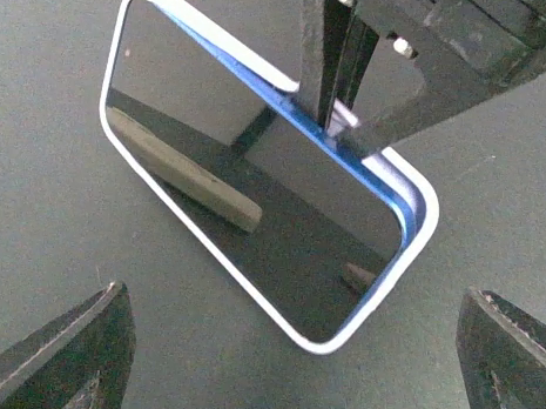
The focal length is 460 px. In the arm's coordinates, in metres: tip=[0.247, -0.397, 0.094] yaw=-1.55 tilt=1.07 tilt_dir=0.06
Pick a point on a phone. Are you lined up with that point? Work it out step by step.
Phone: at (316, 227)
Where the gripper would land if it went straight down: (316, 388)
Offset right in the image: about 0.003 m
Offset up in the image: about 0.044 m
Image right, in the arm's axes = (cos(yaw), sin(yaw)) = (cos(-1.55), sin(-1.55)) = (0.021, -1.000)
Image up, in the arm's axes = (-sin(yaw), cos(yaw)) = (1.000, 0.021)
Move = offset right * image right + offset up * image up = 0.003 * (0.021, -1.000) + 0.044 * (1.000, 0.021) = (0.044, -0.002) m
New position = tip + move = (0.247, -0.397) + (0.044, -0.002) = (0.291, -0.399) m
Distance to move = sqrt(0.044^2 + (-0.002)^2) = 0.044 m
Lined up (within 0.02 m)? 0.044 >= 0.02, so no
